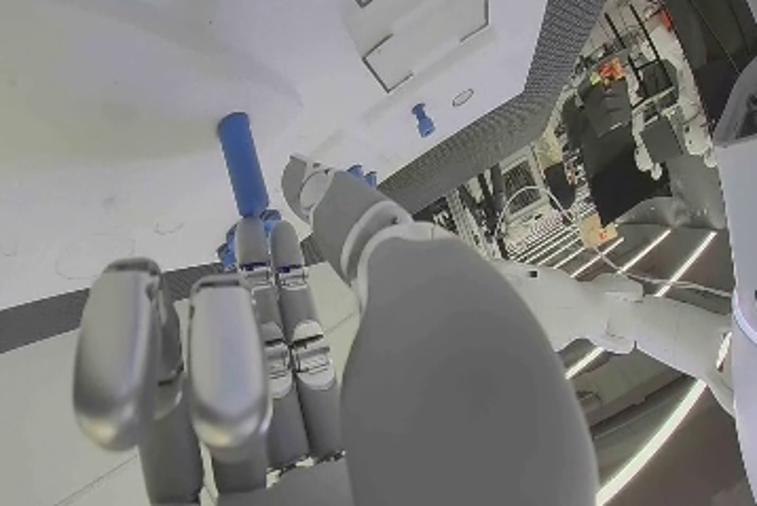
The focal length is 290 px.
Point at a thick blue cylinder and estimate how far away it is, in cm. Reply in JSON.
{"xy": [235, 136], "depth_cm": 12.2}
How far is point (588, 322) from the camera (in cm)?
38.6
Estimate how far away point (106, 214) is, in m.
0.125
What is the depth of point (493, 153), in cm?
51.3
